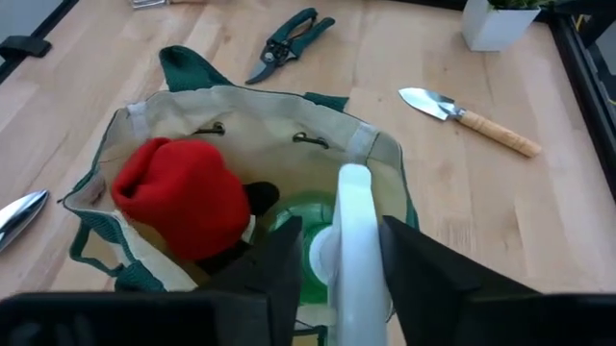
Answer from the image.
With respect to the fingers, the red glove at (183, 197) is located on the left.
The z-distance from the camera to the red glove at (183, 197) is 17.2 centimetres.
